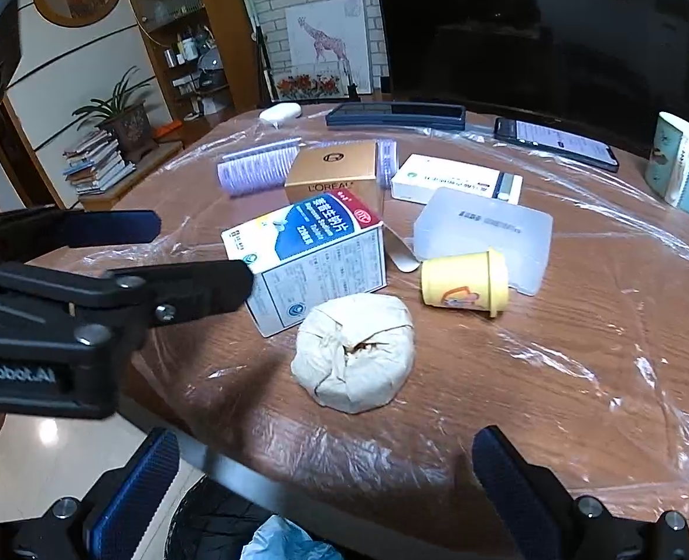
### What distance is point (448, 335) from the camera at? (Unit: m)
roughly 0.177 meters

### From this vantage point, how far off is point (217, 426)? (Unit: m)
roughly 0.156 meters

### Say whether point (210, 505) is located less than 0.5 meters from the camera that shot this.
yes

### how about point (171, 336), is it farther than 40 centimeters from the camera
no

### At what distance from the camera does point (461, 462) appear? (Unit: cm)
roughly 13.0 centimeters

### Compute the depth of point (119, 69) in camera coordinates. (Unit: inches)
roughly 54.5 inches

